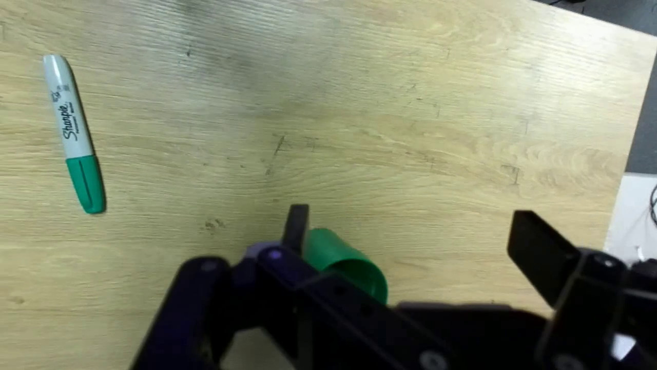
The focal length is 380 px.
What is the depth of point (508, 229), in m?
0.479
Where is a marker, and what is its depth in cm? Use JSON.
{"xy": [74, 134], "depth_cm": 32.5}
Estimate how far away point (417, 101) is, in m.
0.415
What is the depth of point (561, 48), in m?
0.450
